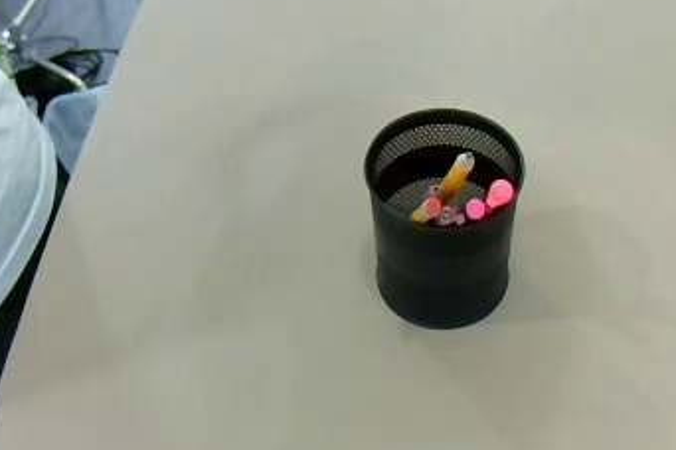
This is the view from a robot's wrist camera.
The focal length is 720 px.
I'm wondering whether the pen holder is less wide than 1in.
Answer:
no
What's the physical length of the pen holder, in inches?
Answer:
about 4.9in
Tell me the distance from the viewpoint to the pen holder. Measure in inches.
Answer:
about 14.6in
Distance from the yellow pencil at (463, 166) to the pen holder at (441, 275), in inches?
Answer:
about 2.3in
